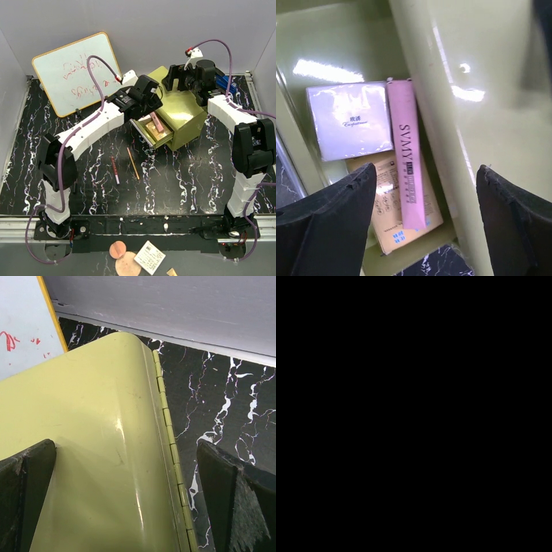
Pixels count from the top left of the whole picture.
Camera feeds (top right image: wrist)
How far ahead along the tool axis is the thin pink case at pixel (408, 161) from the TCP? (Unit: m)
0.031 m

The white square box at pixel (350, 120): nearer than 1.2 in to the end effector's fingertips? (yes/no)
no

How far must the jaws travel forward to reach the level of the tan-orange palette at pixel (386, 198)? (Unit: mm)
19 mm

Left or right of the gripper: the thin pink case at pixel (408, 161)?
left

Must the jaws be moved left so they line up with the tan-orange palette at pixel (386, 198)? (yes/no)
yes

